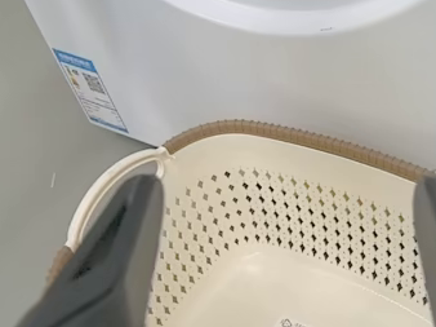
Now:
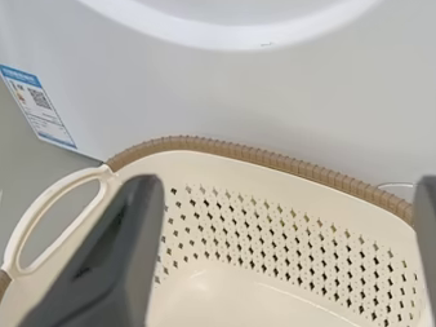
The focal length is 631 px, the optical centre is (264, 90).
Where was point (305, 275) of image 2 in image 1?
[355, 259]
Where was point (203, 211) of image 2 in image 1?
[255, 194]
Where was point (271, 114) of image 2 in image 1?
[327, 98]
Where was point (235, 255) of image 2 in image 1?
[285, 238]
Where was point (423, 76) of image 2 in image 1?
out of view
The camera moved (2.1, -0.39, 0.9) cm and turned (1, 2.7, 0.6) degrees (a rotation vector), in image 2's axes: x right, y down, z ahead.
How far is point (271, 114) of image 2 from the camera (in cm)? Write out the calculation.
Match in image 1: (327, 98)
Lens distortion: small
Without the rotation = (327, 98) rotated by (-1, -2.7, -0.6) degrees = (297, 108)
Shift in x = 297 - 271 = 26 px
Pixels from centre = 297 - 264 = 33 px
Depth = (focal length * move right - pixels from centre * move ahead) / shift = (631 * 2.1 - 33 * 0.9) / 26 = (1325.1 - 29.7) / 26 = 1295.4 / 26 = 49.8 cm
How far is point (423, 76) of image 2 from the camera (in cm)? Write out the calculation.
Match in image 1: out of view, so can't triangulate
Estimated depth: about 38.8 cm
